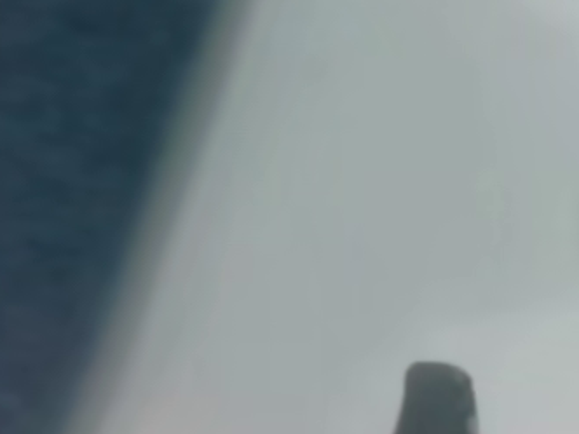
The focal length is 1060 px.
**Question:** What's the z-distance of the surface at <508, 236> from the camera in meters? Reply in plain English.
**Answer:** That's 0.224 meters.

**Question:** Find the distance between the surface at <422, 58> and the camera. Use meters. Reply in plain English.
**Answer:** Depth: 0.219 meters.

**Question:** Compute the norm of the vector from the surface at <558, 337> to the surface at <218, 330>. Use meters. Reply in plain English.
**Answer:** I'd say 0.082 meters.

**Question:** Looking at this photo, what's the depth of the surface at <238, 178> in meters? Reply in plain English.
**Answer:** The camera is 0.245 meters from the surface at <238, 178>.

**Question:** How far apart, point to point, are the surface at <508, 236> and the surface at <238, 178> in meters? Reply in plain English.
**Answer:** That's roughly 0.064 meters.

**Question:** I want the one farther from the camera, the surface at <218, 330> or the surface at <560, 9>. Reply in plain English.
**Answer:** The surface at <218, 330> is the more distant one.

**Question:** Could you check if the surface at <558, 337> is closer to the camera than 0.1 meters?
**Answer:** No.

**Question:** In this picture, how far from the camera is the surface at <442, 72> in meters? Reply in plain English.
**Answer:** Approximately 0.218 meters.

